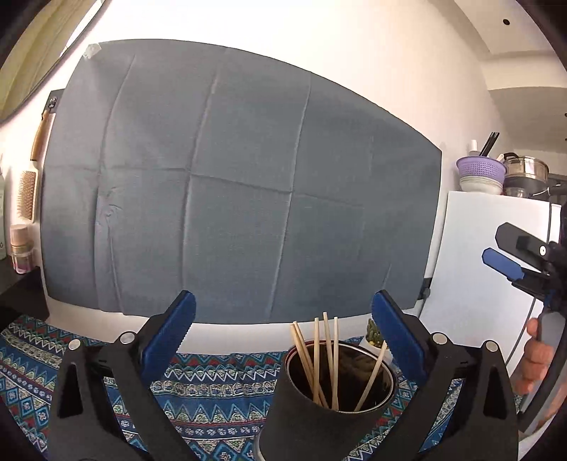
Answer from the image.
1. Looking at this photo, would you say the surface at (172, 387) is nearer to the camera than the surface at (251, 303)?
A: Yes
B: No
A
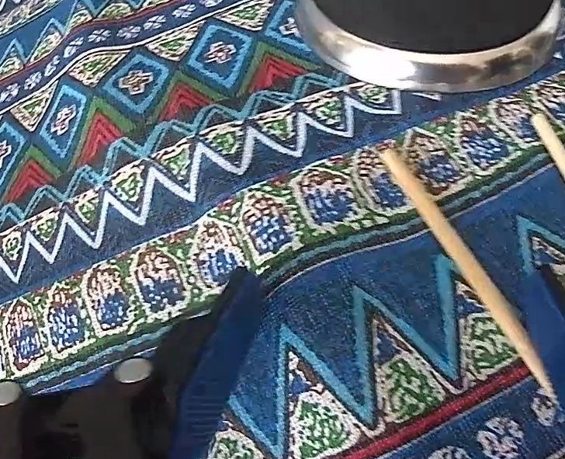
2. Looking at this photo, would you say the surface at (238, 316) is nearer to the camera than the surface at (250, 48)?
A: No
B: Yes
B
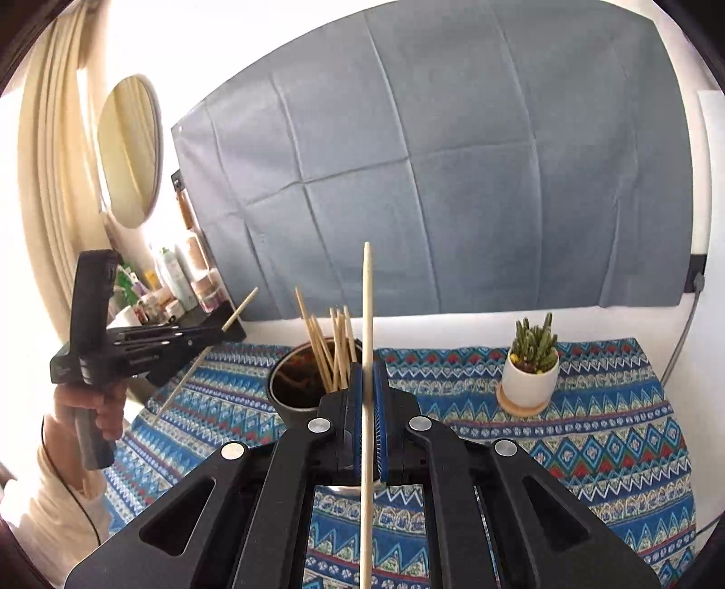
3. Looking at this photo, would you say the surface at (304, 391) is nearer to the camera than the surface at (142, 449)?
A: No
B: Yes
B
